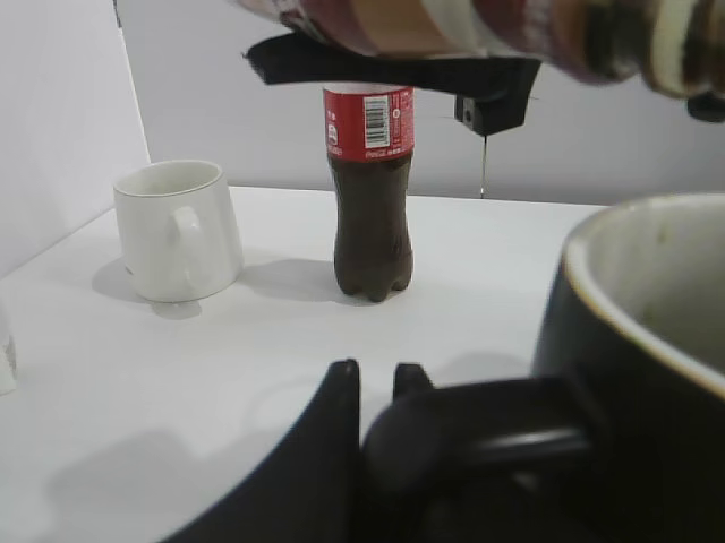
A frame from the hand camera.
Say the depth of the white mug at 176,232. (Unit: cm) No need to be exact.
40 cm
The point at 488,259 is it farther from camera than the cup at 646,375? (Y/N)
Y
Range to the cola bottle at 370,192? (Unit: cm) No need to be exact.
39 cm
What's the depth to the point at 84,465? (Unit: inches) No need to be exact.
12 in
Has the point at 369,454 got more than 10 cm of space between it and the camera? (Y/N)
N
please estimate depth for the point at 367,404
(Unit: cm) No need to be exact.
33 cm
